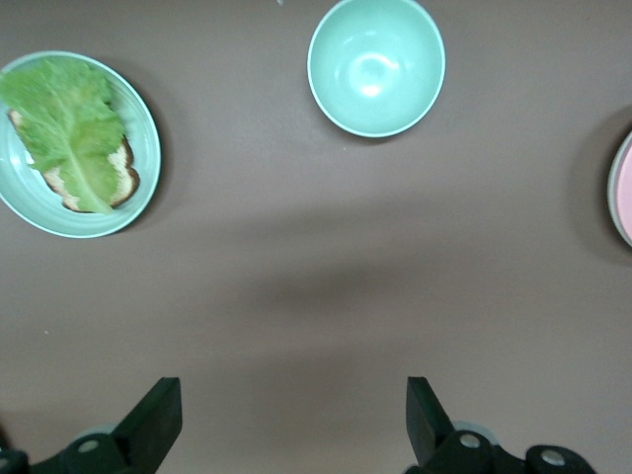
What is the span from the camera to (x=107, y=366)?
500 mm

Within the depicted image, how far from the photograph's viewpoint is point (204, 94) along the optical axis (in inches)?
16.87

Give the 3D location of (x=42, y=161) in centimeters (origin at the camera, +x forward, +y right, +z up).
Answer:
(41.8, -30.4, 8.8)

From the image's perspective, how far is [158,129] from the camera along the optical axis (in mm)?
437

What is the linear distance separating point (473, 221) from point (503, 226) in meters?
0.037

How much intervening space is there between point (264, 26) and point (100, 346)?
441 mm

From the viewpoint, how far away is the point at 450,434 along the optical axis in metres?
0.107

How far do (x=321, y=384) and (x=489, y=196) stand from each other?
31.7 cm

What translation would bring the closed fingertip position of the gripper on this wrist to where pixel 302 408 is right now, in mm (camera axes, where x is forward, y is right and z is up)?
(345, -12, -161)

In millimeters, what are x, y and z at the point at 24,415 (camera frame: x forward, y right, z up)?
(516, -400, -236)

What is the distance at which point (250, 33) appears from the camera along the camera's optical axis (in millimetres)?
415

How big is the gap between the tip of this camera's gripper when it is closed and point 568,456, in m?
0.101

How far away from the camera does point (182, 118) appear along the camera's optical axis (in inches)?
17.09

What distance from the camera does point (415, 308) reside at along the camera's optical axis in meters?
0.480

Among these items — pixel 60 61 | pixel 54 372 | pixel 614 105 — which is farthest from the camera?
pixel 54 372

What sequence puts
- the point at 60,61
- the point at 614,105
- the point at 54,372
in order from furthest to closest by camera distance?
the point at 54,372
the point at 614,105
the point at 60,61

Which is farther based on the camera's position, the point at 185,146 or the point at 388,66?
the point at 185,146

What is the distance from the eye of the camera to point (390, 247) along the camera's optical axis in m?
0.464

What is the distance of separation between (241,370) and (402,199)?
0.982 feet

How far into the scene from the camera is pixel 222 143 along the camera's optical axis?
44.0 centimetres

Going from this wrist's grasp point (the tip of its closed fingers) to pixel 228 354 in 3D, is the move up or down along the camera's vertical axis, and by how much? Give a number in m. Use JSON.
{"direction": "down", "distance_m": 0.084}

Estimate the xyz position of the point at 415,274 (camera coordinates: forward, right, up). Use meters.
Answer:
(0.471, 0.118, -0.040)

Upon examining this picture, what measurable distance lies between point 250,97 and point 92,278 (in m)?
0.297

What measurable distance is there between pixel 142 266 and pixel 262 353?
0.607 feet

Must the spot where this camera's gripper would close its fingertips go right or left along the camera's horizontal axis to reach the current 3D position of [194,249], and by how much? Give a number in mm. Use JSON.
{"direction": "left", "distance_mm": 142}

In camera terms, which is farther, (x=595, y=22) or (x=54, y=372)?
(x=54, y=372)

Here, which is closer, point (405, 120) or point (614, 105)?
point (405, 120)
